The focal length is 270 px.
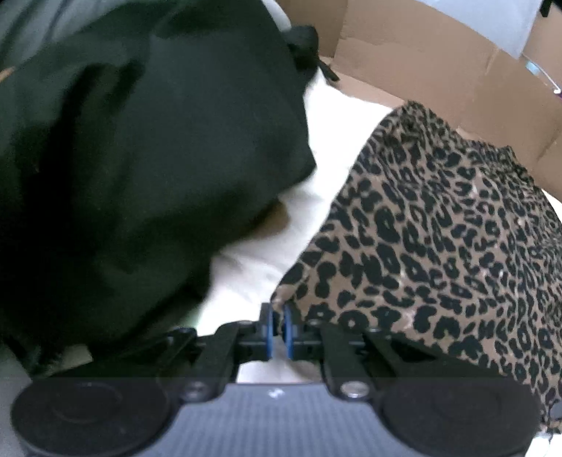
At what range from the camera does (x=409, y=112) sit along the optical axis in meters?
0.31

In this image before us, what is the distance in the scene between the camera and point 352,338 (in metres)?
0.09

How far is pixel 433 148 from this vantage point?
0.981 ft

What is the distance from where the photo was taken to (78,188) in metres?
0.11

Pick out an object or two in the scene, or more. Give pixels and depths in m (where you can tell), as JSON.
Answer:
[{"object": "cardboard box wall", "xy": [443, 72], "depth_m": 0.384}, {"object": "leopard-print garment", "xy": [443, 237], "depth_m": 0.222}, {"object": "white sheet", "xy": [337, 186]}]

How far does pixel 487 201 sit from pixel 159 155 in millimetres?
319

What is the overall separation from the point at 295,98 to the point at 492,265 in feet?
0.81

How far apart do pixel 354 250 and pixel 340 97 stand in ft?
0.92

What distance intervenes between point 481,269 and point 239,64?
0.904ft

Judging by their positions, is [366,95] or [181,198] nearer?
[181,198]

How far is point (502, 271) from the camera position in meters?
0.20

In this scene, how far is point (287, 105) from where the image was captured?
196mm

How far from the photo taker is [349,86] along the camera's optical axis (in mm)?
458

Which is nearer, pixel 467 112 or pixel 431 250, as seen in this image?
pixel 431 250

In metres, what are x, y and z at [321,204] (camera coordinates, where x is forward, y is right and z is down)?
(0.221, 0.033, -0.020)

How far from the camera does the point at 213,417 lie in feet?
0.15

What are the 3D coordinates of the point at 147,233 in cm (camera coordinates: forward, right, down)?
(13.5, -7.2, 0.3)

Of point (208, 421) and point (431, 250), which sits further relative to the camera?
point (431, 250)
